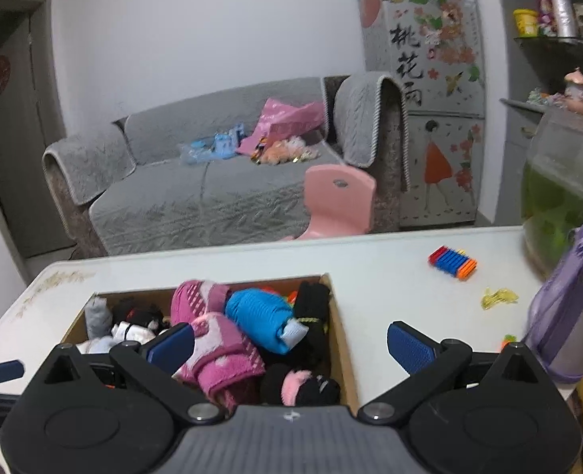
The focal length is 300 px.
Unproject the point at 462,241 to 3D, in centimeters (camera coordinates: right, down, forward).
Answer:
(28.9, 0.4, 44.5)

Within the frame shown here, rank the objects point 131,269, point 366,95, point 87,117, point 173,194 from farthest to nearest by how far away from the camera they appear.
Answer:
point 87,117 > point 173,194 > point 366,95 > point 131,269

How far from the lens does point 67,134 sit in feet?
5.140

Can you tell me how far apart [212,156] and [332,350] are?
129.1cm

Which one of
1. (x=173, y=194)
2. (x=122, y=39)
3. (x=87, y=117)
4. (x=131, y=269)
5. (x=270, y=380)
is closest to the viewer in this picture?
(x=270, y=380)

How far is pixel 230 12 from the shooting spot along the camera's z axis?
1322mm

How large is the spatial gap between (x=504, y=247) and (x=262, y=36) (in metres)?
1.603

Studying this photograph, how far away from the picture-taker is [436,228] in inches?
54.71

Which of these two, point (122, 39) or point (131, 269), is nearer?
point (131, 269)

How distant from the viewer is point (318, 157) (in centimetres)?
120.1

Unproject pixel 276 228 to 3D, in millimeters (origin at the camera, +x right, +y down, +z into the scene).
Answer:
(-56, -34, 1147)

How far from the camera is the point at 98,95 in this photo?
1481 millimetres

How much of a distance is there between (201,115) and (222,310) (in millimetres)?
1468

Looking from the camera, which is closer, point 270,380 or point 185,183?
point 270,380

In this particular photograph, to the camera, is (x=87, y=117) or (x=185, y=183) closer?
(x=185, y=183)

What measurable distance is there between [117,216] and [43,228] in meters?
1.331

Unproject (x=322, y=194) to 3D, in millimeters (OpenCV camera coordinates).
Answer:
(95, -133, 913)

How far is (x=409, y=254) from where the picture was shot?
17.14 inches

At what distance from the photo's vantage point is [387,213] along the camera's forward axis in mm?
1149

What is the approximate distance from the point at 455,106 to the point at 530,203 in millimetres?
1003

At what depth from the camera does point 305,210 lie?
111.5 cm

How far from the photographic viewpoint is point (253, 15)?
1.335m

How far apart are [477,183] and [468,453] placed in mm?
1561
